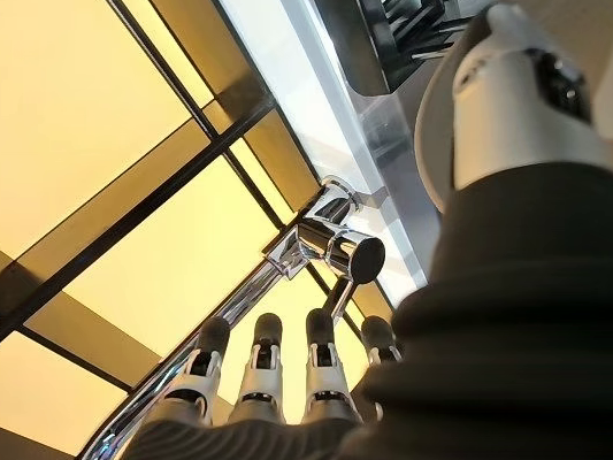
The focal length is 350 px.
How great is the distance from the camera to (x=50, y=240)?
289 mm

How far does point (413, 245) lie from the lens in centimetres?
37.7

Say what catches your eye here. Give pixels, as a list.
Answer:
- plate (605,25)

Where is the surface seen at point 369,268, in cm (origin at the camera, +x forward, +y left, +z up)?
(28.3, -5.1, -3.1)

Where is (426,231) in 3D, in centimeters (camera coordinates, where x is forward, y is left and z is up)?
(35.6, -11.9, -0.2)

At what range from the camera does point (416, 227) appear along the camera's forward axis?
35.4cm

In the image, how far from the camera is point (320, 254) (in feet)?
1.006

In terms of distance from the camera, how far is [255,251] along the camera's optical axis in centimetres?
39.0

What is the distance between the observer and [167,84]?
29.8 cm

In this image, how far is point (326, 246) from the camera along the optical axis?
0.300 meters

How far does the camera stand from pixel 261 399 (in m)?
0.096
